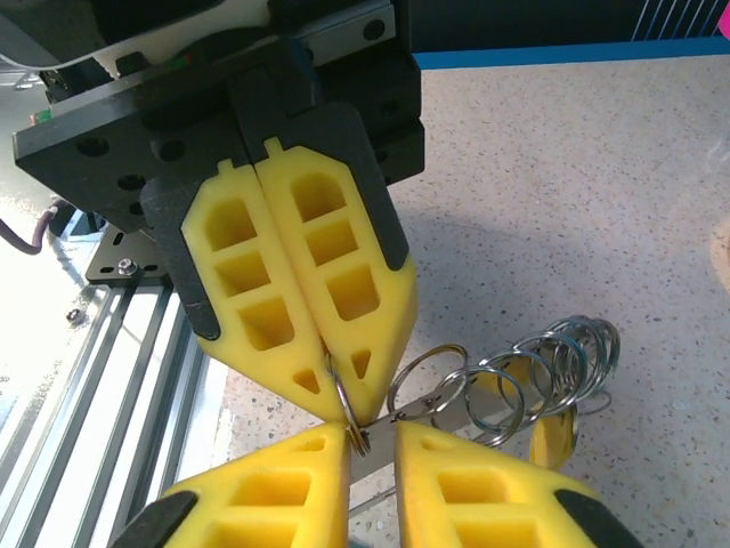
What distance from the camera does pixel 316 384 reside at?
3.90 inches

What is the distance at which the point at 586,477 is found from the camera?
0.243m

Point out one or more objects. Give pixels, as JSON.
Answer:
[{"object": "yellow-headed key", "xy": [553, 440]}]

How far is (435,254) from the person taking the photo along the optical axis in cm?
35.7

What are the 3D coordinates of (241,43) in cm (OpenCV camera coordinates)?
(-3.3, -6.1, 11.5)

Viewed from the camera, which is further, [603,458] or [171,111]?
[603,458]

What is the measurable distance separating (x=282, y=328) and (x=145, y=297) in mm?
280

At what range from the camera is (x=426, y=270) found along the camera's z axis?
346 mm

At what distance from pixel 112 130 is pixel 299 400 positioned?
0.247ft

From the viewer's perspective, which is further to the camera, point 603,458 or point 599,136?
point 599,136

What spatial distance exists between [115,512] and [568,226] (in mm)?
374

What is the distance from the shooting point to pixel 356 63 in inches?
5.04

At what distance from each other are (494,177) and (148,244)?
0.309 m

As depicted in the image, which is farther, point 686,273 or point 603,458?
point 686,273

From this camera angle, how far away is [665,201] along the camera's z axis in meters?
0.386

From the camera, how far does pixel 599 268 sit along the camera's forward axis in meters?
0.340

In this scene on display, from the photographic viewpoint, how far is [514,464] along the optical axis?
7.1 centimetres

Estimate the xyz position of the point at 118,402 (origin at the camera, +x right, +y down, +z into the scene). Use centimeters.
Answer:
(-16.0, 7.9, 28.4)
